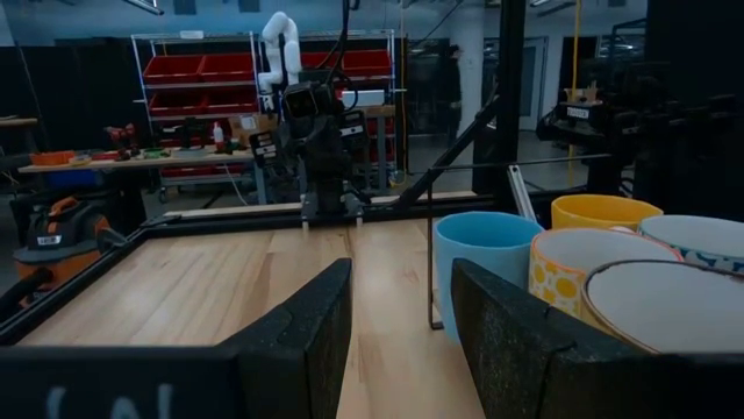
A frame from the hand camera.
[request] Looking at this photo, what's the depth of the light blue mug at x=473, y=232?
A: 21.8 centimeters
B: 34.6 centimeters
[reply] B
[request] In which direction and by how much should the end effector translate sideways to align with the yellow mug at x=606, y=211?
A: 22.3 centimeters to the left
B: 22.3 centimeters to the right
[reply] B
[request] Gripper needs to go left or right to reach the light blue mug at x=473, y=232?
A: right
B: left
[reply] A
